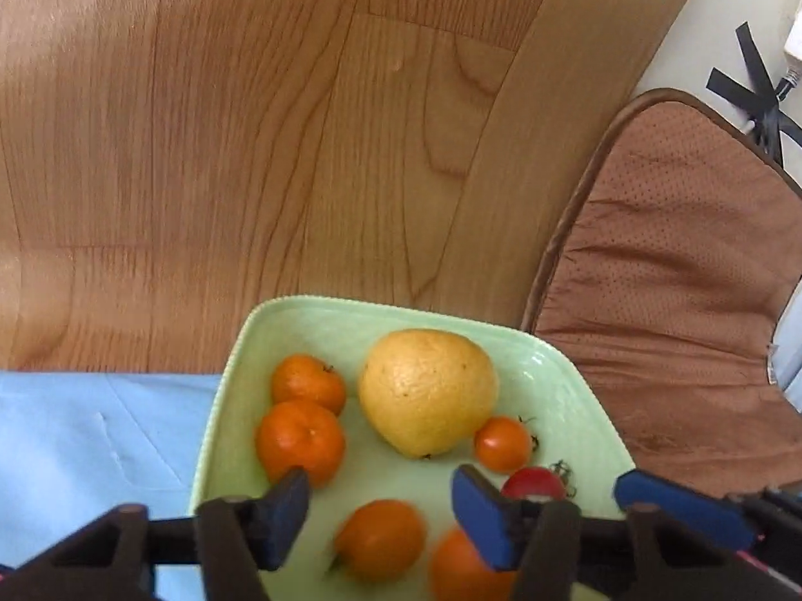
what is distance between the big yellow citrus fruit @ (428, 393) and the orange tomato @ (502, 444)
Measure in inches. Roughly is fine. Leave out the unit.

2

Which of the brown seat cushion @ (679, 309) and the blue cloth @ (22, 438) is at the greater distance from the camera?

brown seat cushion

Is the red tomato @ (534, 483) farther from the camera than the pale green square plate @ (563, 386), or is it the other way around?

pale green square plate

